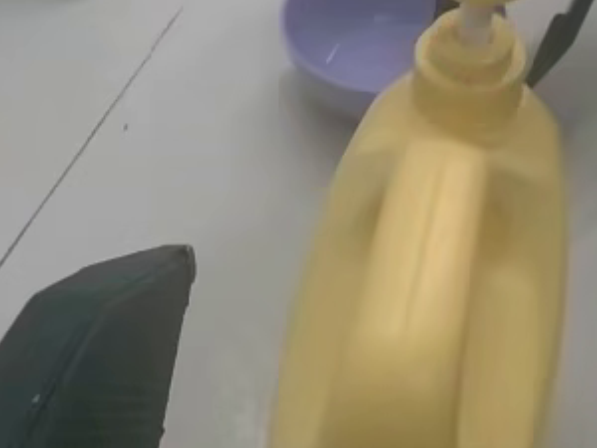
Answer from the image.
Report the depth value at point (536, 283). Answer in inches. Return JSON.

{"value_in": 7.6}

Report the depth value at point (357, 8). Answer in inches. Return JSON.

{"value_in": 18.4}

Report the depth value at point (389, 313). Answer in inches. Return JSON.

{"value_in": 5.8}

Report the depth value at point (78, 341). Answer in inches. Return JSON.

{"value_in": 2.8}

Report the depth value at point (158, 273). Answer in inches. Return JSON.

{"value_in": 3.5}

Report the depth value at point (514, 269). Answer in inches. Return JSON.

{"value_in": 7.4}

